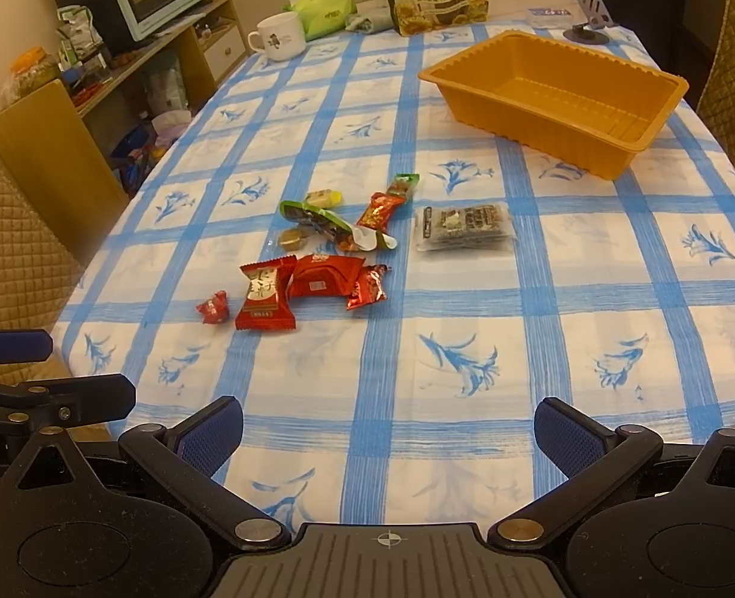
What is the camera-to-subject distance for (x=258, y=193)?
19.63 inches

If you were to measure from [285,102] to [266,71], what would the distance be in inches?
7.16

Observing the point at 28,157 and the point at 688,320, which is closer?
the point at 688,320

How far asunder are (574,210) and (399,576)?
403 mm

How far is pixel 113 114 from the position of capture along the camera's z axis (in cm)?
133.4

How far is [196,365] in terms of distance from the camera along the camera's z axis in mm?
361

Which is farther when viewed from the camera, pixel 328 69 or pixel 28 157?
pixel 28 157

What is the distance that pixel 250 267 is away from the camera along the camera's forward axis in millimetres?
384

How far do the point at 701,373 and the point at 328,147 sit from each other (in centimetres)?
46.5

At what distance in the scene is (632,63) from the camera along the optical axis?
43.2 centimetres

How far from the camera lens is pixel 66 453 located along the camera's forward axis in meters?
0.068

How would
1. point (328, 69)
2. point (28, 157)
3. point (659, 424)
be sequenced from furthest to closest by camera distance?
point (28, 157) > point (328, 69) > point (659, 424)

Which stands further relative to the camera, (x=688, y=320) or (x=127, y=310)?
(x=127, y=310)

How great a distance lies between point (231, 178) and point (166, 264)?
0.146 metres

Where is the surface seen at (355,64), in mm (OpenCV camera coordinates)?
(-23, -398, 690)

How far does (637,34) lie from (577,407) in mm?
1190

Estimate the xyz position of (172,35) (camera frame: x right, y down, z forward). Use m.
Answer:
(-0.607, -0.799, 1.105)

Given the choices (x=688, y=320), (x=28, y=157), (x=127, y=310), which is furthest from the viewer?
(x=28, y=157)

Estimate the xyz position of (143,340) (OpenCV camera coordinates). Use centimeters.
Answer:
(-21.6, 4.0, 39.4)

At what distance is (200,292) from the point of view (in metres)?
0.416

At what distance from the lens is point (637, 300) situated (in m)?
0.312

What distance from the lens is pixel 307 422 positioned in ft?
1.018

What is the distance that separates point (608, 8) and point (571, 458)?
1.281 meters
